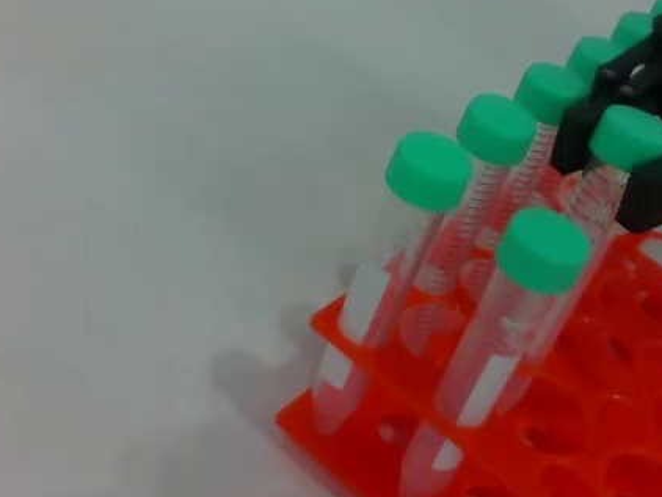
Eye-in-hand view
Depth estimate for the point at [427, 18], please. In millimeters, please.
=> 559 mm.
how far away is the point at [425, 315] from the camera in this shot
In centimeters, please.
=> 30 cm.
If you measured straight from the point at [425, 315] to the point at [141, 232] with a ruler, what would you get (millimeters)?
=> 121 mm.
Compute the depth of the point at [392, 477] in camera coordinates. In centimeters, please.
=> 29 cm.
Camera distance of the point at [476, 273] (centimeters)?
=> 31 cm.
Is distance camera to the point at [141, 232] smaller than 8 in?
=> No.
